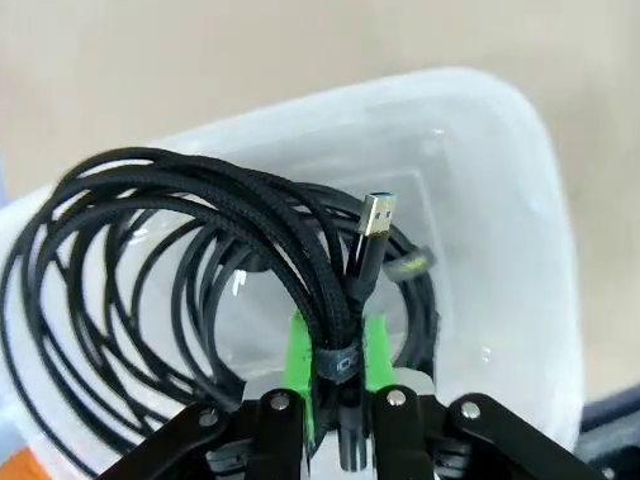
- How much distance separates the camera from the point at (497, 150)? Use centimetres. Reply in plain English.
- Along the camera's viewing axis, the point at (497, 150) is 27.1 cm out.
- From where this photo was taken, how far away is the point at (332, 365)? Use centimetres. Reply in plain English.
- Relative to the camera, the point at (332, 365) sits at a depth of 14.1 cm.
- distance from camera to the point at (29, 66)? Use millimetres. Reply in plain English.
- In this image, the depth of the point at (29, 66) is roughly 296 mm.
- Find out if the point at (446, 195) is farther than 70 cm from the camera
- no
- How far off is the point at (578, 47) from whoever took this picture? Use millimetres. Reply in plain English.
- The point at (578, 47) is at a depth of 246 mm.
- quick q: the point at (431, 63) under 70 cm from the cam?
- yes
